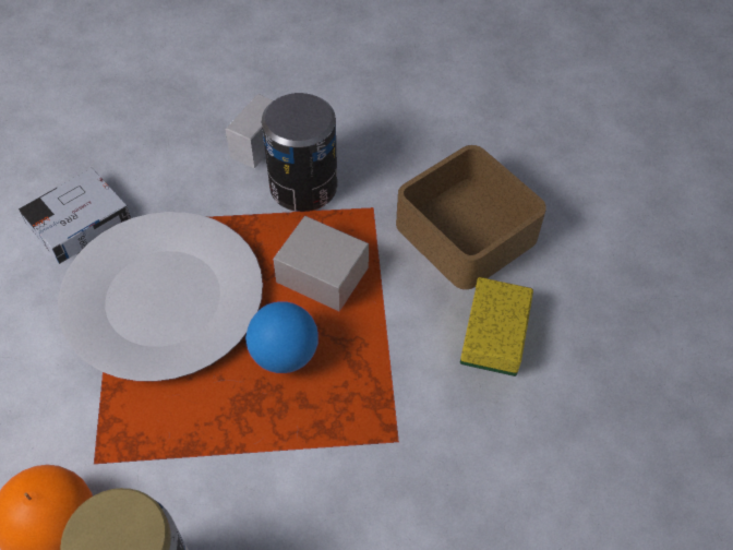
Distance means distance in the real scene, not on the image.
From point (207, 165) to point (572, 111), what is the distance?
428mm

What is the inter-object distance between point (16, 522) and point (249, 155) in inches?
17.77

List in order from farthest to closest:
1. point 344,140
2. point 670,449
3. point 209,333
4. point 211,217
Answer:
point 344,140 → point 211,217 → point 209,333 → point 670,449

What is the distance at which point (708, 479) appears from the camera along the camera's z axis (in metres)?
0.785

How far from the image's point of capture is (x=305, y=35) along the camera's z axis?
1110 millimetres

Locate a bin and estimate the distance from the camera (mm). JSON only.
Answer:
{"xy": [469, 215], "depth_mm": 947}

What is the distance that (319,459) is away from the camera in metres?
0.792

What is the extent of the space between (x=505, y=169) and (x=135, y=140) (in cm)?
41.8

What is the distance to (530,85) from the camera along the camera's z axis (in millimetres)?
1064

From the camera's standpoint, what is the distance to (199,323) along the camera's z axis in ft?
2.840

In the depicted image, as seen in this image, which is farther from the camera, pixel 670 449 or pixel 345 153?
pixel 345 153

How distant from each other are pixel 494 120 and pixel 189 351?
1.472ft

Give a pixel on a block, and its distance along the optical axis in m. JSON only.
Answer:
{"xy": [321, 263], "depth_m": 0.860}

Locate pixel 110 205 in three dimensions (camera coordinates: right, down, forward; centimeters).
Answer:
(-26.5, -7.2, 91.8)

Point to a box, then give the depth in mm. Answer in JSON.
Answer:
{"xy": [74, 214], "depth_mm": 911}

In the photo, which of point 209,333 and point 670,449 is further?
point 209,333

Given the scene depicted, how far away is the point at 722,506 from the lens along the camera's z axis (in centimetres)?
77.1

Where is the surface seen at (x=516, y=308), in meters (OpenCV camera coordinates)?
(0.144, 0.032, 0.848)

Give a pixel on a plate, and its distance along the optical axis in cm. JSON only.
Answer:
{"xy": [159, 296], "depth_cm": 88.3}

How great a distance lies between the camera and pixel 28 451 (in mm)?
794

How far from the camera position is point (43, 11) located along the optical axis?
3.705 ft
